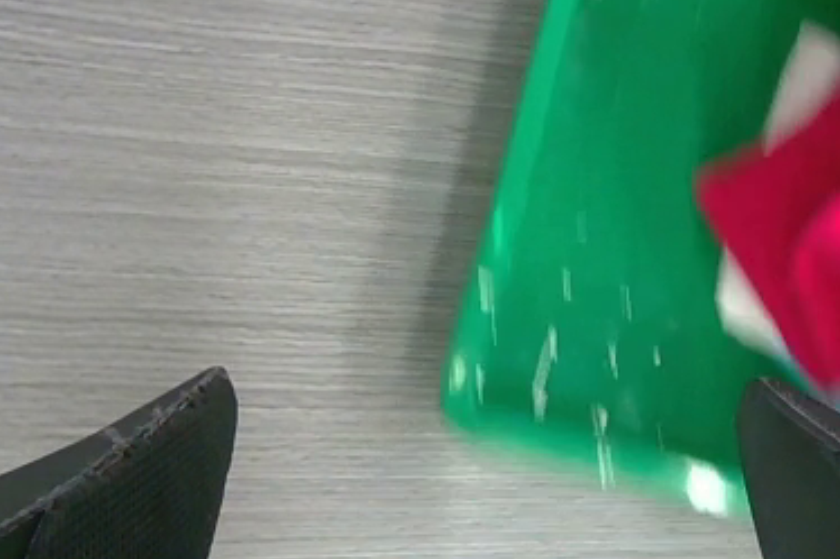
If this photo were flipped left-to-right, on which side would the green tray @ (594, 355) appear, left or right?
Left
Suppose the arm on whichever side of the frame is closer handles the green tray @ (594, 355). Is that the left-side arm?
No
